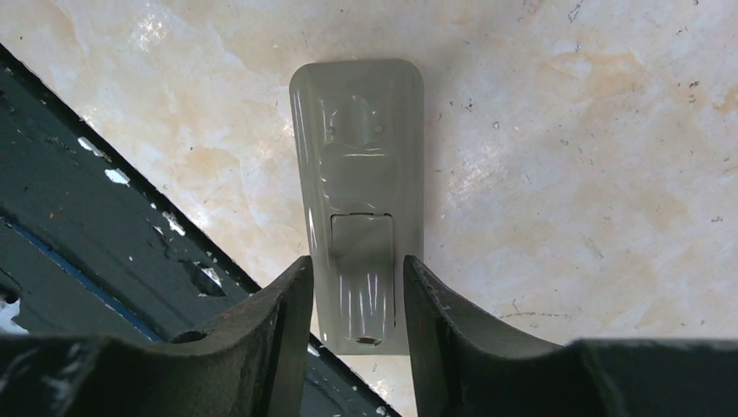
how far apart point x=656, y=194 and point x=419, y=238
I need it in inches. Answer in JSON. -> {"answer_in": 4.0}
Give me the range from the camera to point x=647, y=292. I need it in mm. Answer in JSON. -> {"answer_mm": 174}
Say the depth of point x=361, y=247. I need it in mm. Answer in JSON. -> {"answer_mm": 154}
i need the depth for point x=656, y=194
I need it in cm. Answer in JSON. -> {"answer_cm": 15.6}
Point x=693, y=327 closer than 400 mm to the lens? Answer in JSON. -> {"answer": true}
